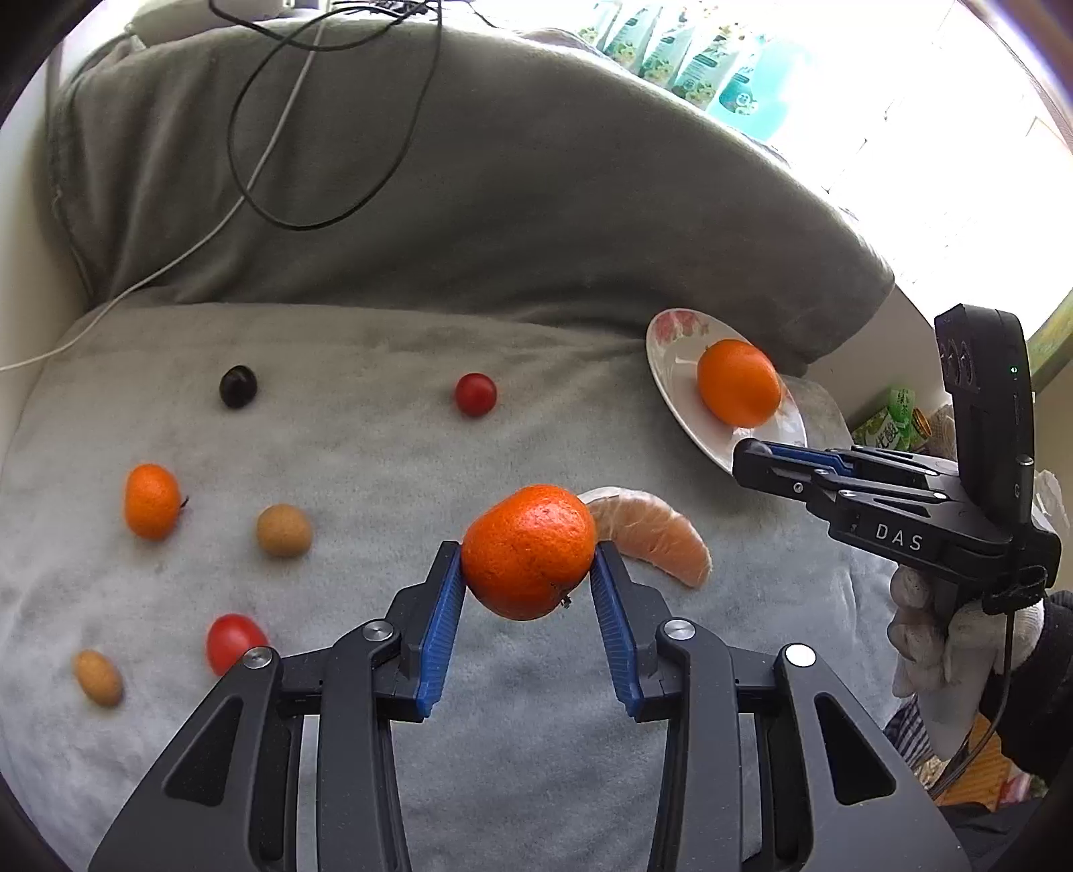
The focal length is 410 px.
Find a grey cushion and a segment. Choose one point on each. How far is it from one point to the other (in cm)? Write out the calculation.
Grey cushion: pixel (470, 202), depth: about 23.8 cm
Segment: pixel (654, 530), depth: about 22.9 cm
Gap in the image plane: about 23.8 cm
Depth gap = 23.8 - 22.9 = 0.9 cm
Total distance = sqrt(gap in the image plane^2 + depth gap^2) = sqrt(23.8^2 + 0.9^2) = 23.8 cm
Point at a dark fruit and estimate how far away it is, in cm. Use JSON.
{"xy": [237, 386], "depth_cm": 18.6}
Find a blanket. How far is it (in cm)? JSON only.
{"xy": [403, 457], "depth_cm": 21.8}
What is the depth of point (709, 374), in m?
0.294
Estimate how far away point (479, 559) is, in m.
0.104
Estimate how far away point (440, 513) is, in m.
0.209
